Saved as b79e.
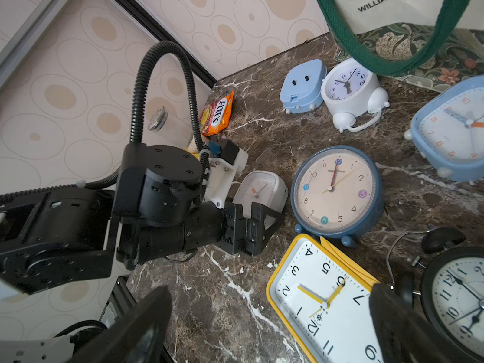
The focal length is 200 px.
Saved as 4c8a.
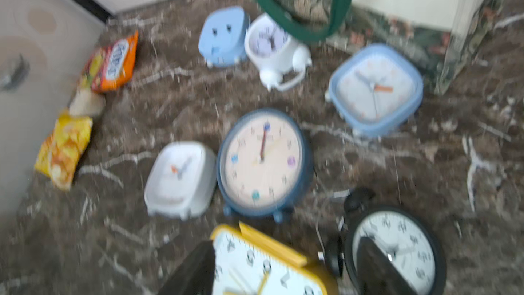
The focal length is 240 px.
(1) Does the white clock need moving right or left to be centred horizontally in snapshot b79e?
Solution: left
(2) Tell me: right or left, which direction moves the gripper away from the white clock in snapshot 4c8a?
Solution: right
